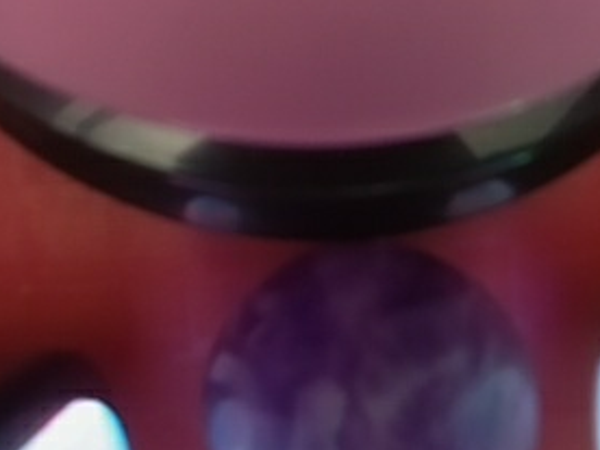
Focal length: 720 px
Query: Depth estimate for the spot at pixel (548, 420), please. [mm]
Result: 78 mm
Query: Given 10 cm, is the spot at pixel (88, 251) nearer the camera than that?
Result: yes
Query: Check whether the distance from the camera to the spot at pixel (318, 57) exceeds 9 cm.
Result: no
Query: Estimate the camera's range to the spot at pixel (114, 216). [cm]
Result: 7.8 cm
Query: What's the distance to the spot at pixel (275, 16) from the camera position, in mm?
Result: 40 mm
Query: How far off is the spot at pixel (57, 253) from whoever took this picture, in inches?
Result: 3.1 in
